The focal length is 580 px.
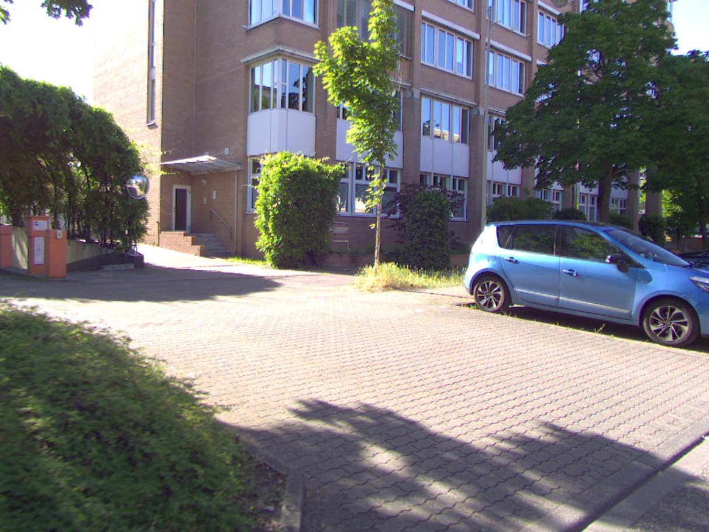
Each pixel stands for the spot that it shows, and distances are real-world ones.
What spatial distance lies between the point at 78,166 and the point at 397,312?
601 inches

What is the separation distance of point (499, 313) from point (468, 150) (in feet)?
72.0

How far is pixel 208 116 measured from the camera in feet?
78.8

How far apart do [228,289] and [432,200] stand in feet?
33.2

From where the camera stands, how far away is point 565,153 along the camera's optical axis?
65.6 ft

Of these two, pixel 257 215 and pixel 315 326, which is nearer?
pixel 315 326

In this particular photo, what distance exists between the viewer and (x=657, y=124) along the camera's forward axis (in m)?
17.7

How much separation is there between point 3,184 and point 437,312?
24.0 meters

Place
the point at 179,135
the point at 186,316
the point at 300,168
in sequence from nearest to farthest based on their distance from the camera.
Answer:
the point at 186,316, the point at 300,168, the point at 179,135

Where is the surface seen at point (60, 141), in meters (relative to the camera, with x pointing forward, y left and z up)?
(17.90, 9.65, 3.93)

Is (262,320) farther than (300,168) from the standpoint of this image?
No

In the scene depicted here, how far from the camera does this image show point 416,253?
63.0 feet

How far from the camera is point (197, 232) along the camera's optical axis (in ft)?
76.3

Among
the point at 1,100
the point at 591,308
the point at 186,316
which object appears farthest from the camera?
the point at 1,100

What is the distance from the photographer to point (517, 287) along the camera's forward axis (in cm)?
1017

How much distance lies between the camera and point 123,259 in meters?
17.4

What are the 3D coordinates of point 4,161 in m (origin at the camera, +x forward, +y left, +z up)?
(24.11, 15.68, 4.47)

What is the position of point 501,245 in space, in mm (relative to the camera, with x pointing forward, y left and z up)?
(10416, -2492, 353)

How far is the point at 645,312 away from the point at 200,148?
1971cm

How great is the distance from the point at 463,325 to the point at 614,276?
2508 millimetres

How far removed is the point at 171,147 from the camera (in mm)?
24077

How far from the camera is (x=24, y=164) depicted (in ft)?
71.6

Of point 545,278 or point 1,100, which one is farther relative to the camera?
point 1,100
